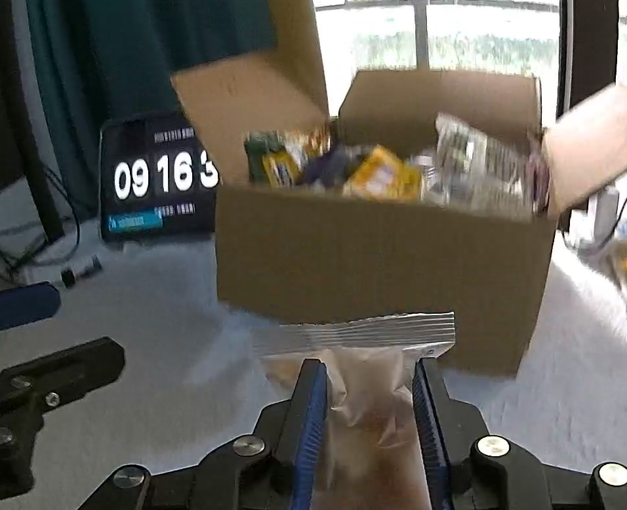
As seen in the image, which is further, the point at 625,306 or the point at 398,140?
the point at 398,140

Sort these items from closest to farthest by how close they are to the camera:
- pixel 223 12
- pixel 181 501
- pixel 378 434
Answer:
pixel 181 501 < pixel 378 434 < pixel 223 12

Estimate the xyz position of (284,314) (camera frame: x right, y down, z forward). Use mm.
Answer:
(-27, 53, 362)

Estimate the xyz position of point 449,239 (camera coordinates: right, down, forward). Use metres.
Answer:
(0.091, -0.011, 0.261)

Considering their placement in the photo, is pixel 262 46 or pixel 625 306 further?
pixel 262 46

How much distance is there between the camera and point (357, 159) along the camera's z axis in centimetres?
36.8

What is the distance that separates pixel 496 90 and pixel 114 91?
57.0 centimetres

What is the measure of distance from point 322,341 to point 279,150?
302 mm

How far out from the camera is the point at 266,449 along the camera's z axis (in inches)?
3.01

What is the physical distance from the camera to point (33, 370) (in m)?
0.11

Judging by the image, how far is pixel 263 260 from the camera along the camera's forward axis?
0.35m

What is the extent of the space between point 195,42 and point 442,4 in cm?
156.2

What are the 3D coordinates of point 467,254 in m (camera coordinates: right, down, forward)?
(0.103, -0.001, 0.259)

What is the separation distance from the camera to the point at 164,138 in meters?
0.52

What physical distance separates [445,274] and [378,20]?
1839 mm

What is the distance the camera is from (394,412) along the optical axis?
4.71 inches

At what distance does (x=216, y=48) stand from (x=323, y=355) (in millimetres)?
468

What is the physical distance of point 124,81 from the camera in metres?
0.54

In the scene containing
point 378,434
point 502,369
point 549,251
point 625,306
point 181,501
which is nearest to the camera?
point 181,501

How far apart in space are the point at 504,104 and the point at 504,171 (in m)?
0.18

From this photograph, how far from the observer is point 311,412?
0.09 m

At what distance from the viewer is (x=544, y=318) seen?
0.32m

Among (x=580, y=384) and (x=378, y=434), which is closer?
(x=378, y=434)
